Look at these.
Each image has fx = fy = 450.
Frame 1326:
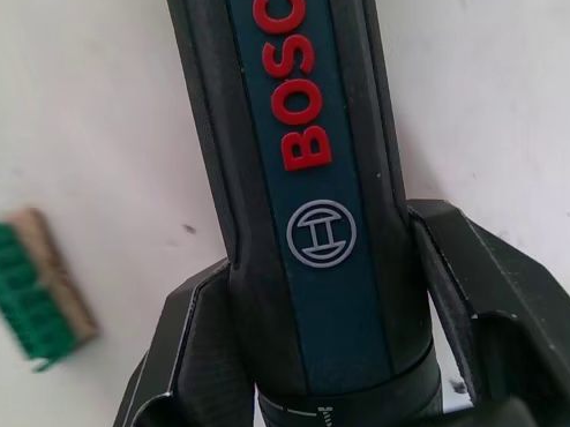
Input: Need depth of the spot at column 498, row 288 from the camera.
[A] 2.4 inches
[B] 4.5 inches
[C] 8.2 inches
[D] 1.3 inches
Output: [A] 2.4 inches
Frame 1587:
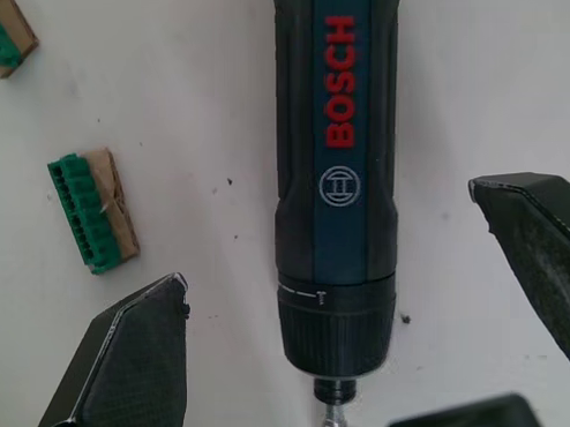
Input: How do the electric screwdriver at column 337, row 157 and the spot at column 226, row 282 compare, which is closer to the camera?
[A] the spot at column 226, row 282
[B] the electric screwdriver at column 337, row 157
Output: [B] the electric screwdriver at column 337, row 157
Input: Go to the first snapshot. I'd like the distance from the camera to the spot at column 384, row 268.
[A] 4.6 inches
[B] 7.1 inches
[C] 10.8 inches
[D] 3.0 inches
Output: [D] 3.0 inches
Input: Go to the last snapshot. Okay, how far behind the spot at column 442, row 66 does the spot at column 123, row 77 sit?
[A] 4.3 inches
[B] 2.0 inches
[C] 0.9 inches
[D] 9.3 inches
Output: [C] 0.9 inches
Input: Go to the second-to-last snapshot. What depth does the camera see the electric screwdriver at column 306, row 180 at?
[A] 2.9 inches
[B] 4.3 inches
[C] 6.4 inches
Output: [A] 2.9 inches
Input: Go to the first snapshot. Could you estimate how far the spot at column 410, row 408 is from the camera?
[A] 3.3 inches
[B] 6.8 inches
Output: [A] 3.3 inches
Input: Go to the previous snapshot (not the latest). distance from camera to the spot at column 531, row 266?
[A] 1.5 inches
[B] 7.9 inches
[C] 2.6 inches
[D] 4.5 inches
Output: [C] 2.6 inches
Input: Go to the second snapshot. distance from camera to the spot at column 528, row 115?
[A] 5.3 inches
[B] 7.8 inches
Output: [A] 5.3 inches
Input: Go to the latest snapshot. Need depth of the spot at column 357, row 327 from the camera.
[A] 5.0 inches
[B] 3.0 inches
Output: [A] 5.0 inches
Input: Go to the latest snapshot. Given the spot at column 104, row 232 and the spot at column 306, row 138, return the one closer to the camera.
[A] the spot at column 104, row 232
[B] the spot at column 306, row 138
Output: [B] the spot at column 306, row 138
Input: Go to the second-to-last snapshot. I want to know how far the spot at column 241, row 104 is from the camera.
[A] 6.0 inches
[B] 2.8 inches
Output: [B] 2.8 inches
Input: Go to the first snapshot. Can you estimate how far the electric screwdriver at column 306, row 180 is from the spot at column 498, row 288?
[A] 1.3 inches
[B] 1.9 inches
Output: [A] 1.3 inches
